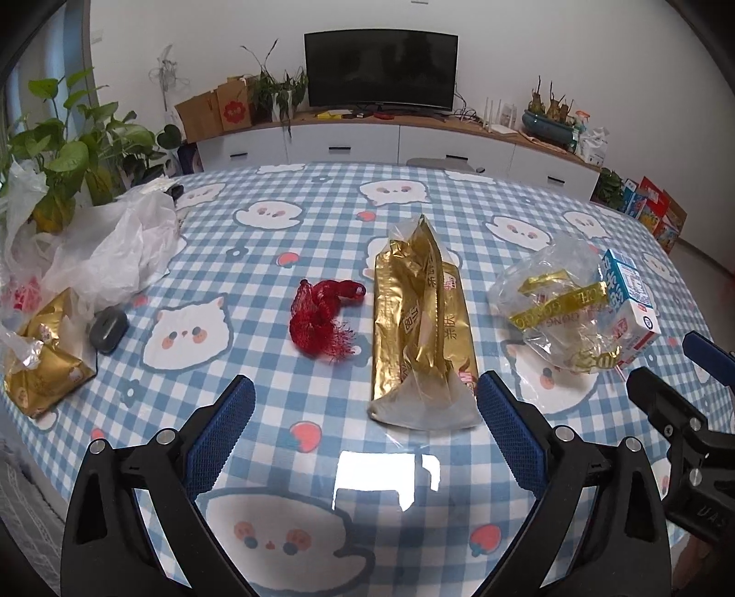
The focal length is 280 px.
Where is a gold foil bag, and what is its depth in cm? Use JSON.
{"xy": [425, 365], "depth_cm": 13.2}
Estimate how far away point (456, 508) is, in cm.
13.9
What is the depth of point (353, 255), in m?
0.294
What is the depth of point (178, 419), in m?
0.174
